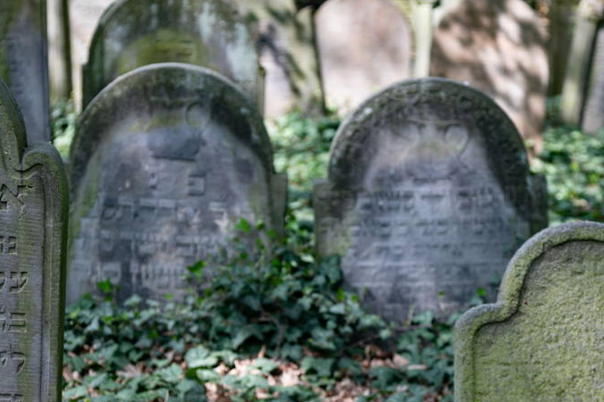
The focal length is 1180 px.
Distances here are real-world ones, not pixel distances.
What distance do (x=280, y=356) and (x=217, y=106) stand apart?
149 centimetres

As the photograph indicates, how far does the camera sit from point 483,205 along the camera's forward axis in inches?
277

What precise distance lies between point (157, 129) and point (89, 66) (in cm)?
242

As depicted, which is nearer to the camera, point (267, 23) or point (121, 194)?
point (121, 194)

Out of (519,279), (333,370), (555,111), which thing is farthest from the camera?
(555,111)

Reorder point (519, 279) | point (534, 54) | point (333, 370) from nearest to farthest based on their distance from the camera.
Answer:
point (519, 279), point (333, 370), point (534, 54)

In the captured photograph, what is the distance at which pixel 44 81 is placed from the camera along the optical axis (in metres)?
8.92

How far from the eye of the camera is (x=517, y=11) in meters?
10.7

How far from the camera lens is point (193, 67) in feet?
22.2

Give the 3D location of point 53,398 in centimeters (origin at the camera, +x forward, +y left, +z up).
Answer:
(398, 85, -68)

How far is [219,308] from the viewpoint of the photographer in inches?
256

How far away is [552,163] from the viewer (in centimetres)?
1063

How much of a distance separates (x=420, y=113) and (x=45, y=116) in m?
3.35

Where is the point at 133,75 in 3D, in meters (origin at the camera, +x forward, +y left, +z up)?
(6.72, 0.96, 0.72)

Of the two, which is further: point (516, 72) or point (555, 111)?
point (555, 111)

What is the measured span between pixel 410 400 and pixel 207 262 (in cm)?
160

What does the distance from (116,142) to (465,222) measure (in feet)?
6.89

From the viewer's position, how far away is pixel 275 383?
6.08m

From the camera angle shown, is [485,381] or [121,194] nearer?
[485,381]

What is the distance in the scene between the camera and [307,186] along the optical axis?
945 centimetres

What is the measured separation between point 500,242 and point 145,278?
212cm

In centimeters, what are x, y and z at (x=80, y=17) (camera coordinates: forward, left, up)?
(1200, 226, 188)

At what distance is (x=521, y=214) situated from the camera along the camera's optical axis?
709 centimetres
